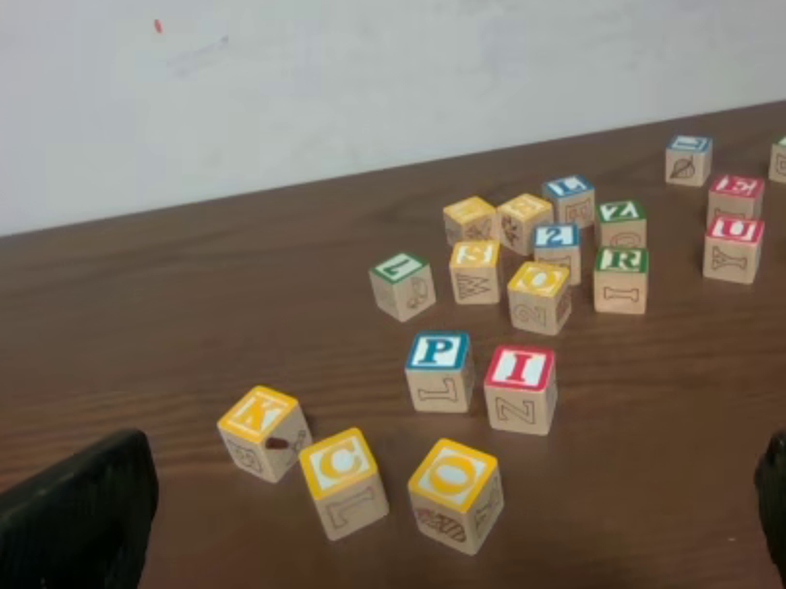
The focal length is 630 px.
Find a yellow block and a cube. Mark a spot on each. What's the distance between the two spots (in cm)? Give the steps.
Yellow block: at (335, 460), depth ≈ 27.9 cm
Cube: at (455, 479), depth ≈ 26.2 cm
Offset across the image ≈ 5.3 cm
Depth offset = 27.9 - 26.2 = 1.7 cm
Straight-line distance = √(offset across the image² + depth offset²) = √(5.3² + 1.7²) = 5.6 cm
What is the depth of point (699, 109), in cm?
62.9
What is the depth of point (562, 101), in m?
0.612
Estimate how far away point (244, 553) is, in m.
0.279
